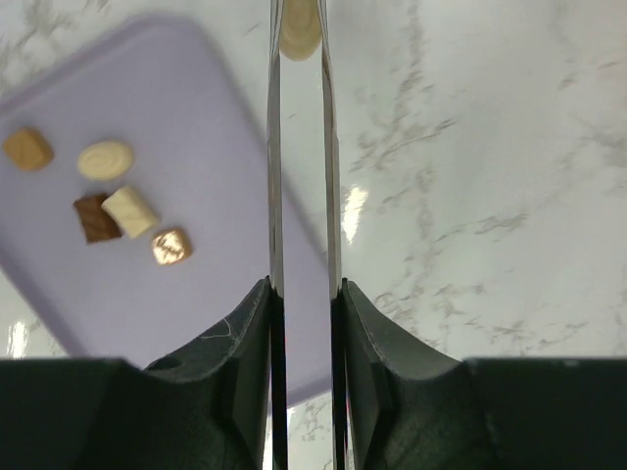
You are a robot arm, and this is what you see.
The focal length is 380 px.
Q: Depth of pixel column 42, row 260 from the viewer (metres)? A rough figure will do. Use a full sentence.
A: Pixel column 42, row 260 lies at roughly 0.30 m from the camera.
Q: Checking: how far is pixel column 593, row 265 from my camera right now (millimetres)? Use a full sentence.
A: From where the picture was taken, pixel column 593, row 265 is about 300 mm away.
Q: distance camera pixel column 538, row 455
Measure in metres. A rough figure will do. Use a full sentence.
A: The estimated depth of pixel column 538, row 455 from the camera is 0.03 m.
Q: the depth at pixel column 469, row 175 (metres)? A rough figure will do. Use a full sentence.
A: In camera coordinates, pixel column 469, row 175 has a depth of 0.28 m.
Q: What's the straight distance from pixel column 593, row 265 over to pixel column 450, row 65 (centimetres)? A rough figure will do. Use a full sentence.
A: The real-world distance between pixel column 593, row 265 and pixel column 450, row 65 is approximately 19 cm.
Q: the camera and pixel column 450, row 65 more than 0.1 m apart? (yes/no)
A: Yes.
